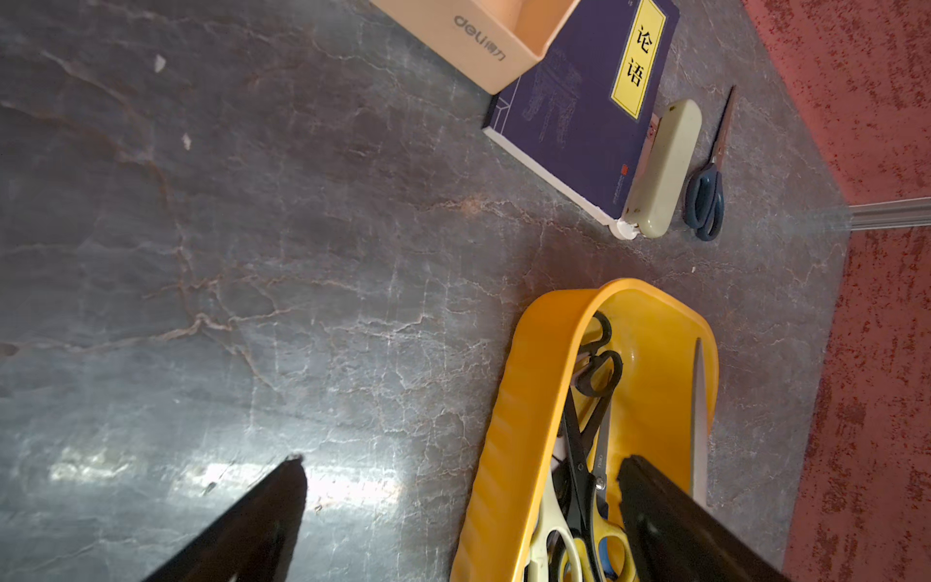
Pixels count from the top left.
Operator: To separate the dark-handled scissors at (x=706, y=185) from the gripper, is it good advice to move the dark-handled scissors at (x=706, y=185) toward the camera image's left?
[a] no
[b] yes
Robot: [a]
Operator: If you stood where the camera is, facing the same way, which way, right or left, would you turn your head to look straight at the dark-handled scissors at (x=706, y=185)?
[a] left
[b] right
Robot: [b]
